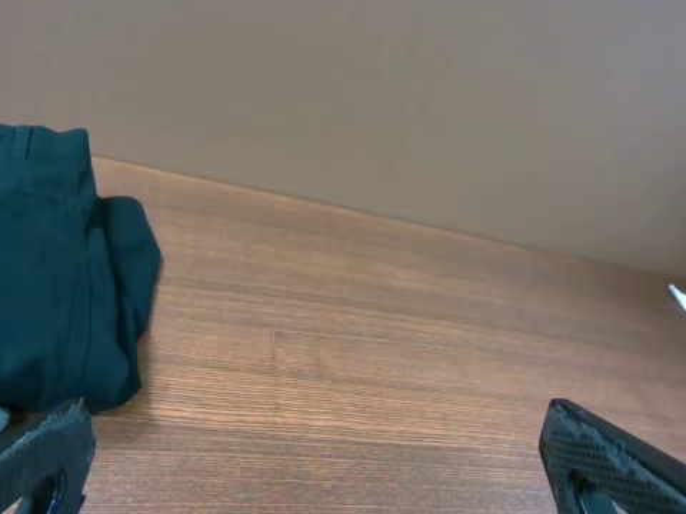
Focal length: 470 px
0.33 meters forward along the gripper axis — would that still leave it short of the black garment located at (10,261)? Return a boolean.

false

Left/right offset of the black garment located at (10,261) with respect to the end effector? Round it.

0.18 meters left

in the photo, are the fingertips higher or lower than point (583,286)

lower

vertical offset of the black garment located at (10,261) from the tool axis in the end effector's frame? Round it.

0.04 meters down

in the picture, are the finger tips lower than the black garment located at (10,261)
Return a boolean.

true

